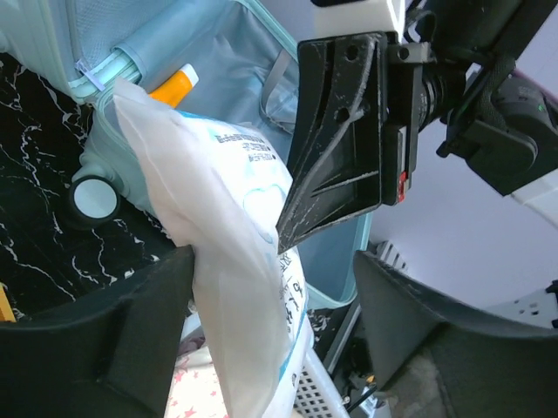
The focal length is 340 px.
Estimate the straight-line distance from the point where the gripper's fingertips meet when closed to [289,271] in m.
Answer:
0.030

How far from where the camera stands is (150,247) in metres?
0.449

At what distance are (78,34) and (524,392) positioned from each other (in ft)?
1.308

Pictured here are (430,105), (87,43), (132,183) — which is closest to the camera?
(430,105)

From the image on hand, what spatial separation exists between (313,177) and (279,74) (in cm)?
53.7

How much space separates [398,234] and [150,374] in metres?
0.792

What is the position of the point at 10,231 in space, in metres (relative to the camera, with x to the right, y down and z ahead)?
(-0.287, 0.020, 0.357)

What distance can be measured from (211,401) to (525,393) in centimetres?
32.8

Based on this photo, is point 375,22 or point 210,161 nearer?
point 210,161

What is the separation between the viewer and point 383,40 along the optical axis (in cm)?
17.5

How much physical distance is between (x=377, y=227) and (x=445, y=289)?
23.6cm

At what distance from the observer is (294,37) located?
666 millimetres

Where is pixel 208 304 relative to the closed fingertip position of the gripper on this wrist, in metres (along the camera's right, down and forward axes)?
(-0.028, 0.020, -0.006)

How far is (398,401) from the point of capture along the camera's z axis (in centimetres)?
9.5

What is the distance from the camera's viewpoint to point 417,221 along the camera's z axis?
2.542ft

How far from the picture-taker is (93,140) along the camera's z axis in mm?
366

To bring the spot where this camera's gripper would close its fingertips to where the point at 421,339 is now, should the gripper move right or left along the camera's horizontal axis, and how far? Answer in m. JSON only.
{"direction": "right", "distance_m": 0.036}

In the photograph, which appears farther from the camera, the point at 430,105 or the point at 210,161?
the point at 430,105

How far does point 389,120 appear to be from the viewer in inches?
7.94

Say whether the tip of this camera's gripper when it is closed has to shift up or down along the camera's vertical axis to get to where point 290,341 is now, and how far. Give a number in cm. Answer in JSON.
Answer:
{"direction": "down", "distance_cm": 3.9}

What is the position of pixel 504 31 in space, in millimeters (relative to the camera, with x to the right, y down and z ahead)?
(143, -116, 215)

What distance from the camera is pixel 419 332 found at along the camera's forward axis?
8.3 centimetres

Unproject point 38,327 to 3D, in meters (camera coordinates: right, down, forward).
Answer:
(-0.038, 0.018, 0.053)

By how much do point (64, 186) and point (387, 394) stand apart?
0.430 meters

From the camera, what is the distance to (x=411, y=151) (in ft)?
0.671

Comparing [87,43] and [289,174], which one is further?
[87,43]

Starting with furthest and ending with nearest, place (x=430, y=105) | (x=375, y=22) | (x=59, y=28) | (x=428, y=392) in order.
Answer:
(x=59, y=28)
(x=430, y=105)
(x=375, y=22)
(x=428, y=392)
